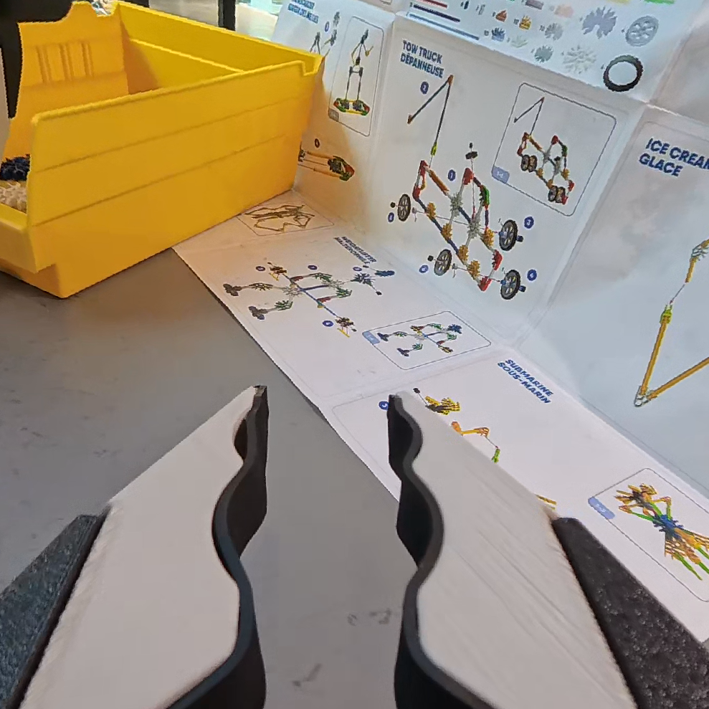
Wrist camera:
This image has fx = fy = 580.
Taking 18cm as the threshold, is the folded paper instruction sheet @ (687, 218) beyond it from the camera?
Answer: yes
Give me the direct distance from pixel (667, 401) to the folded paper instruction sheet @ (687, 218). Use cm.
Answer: 9.2cm
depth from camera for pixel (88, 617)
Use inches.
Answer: 2.8in
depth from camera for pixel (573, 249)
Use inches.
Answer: 14.1in
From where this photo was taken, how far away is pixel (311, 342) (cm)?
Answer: 35.5cm
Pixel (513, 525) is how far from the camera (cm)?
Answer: 9.1cm
